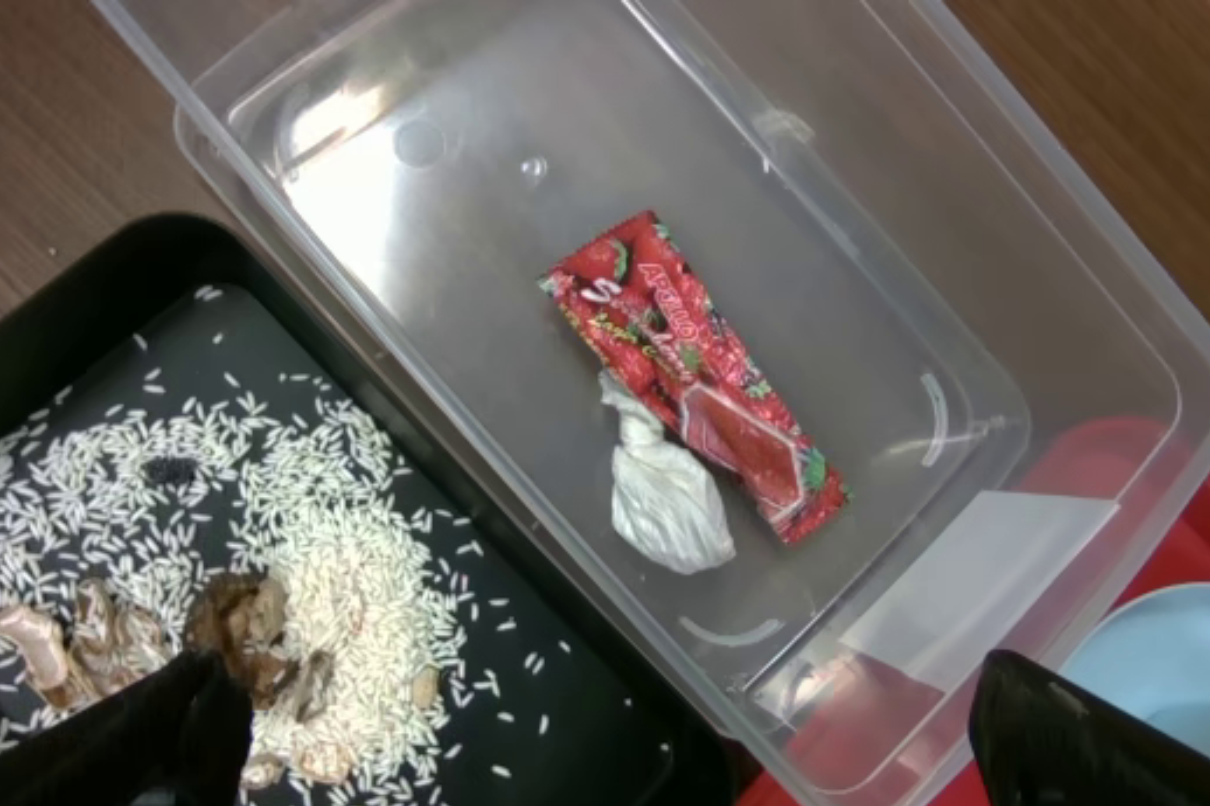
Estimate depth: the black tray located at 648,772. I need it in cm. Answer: 27.8 centimetres
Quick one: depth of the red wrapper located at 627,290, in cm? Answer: 28.0 centimetres
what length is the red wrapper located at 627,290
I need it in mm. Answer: 135 millimetres
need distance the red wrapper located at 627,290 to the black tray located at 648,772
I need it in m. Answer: 0.177 metres
